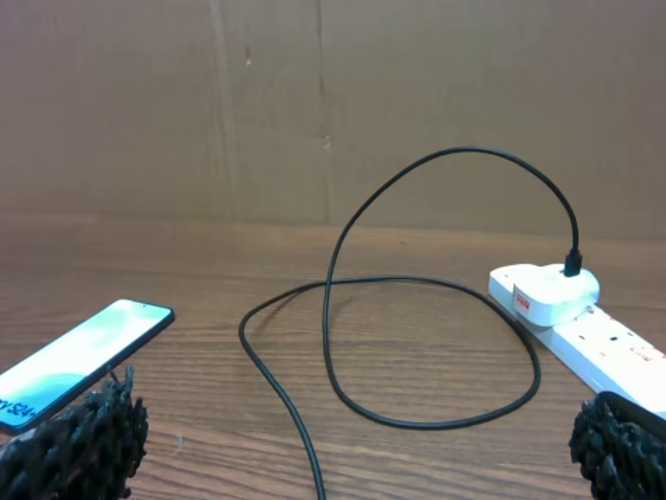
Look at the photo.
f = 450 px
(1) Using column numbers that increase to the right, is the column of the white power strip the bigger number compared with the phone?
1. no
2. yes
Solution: 2
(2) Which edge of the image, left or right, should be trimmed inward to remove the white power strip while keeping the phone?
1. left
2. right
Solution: 2
